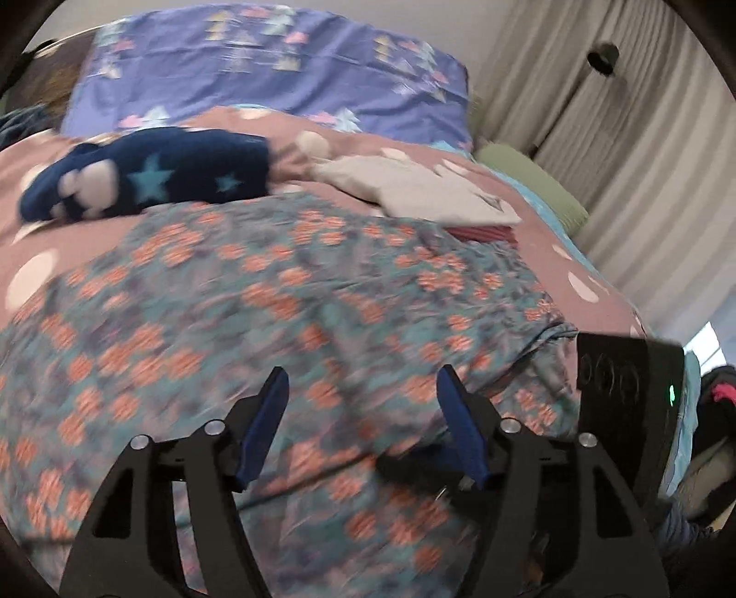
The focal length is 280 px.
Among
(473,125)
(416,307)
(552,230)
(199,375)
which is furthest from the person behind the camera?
(473,125)

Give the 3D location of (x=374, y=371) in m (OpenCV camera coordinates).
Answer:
(0.006, 0.042, 0.165)

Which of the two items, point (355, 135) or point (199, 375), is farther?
point (355, 135)

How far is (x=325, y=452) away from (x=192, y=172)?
27.6 cm

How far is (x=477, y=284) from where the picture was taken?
0.813ft

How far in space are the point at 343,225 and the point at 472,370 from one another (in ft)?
0.535

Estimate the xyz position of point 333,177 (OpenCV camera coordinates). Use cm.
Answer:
(-4.4, -17.2, 37.1)

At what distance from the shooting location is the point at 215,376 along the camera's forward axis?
0.128m

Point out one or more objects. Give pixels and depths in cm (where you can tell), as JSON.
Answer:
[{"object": "purple pillow", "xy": [258, 78], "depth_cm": 58.1}, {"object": "green cushion", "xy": [529, 180], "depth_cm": 86.3}, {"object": "pink dotted bedspread", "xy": [32, 276]}, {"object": "beige garment", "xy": [414, 189], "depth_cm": 32.5}]

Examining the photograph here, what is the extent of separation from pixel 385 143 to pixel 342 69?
39.8cm

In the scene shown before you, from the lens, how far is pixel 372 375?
6.39 inches

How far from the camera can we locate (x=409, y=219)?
11.04 inches

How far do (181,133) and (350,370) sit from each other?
0.297 metres

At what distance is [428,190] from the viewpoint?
336mm

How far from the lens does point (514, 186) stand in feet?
2.485

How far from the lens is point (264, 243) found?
0.202 metres

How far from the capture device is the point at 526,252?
0.371 metres

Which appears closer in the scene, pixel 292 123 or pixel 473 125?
pixel 292 123
